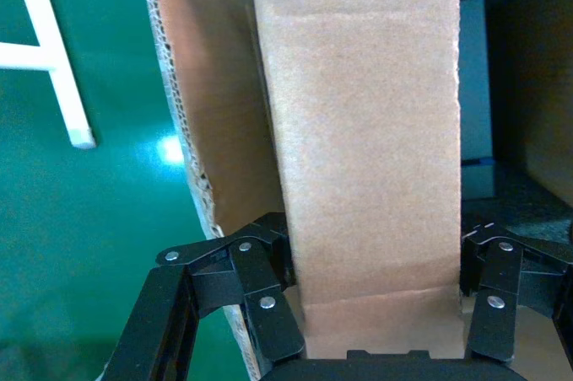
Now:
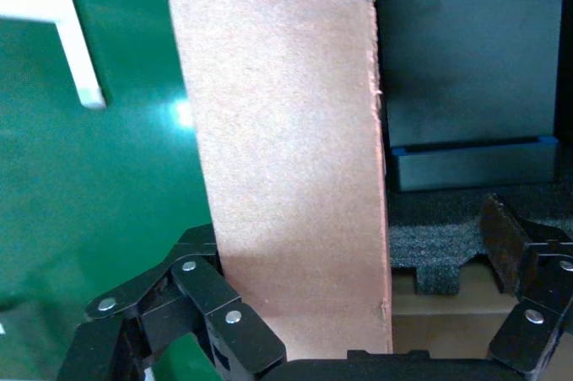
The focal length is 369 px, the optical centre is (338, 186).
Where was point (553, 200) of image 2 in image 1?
[491, 212]
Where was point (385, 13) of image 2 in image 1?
hidden
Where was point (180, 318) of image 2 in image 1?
on the gripper
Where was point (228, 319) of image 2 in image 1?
on the gripper
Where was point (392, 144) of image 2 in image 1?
hidden
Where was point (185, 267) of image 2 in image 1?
on the gripper
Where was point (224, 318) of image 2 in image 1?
on the gripper
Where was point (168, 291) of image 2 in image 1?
on the gripper
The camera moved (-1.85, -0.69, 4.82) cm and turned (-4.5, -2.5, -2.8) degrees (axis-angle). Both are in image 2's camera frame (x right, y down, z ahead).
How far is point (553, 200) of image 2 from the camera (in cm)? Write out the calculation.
In image 1: (491, 212)
Lens distortion: small
Without the rotation = (491, 212) rotated by (4.5, 2.5, 2.8) degrees = (509, 191)
Disparity in x = 509 - 553 = -44 px
Pixels from centre = 509 - 338 = 171 px
Depth = (focal length × move right - pixels from centre × move ahead) / disparity = (369 × (-1.85) - 171 × 4.82) / (-44) = (-682.65 - 824.22) / (-44) = -1506.87 / (-44) = 34.2 cm
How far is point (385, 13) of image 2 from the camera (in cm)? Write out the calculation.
In image 1: hidden, so can't triangulate
Depth by eye ≈ 34.7 cm
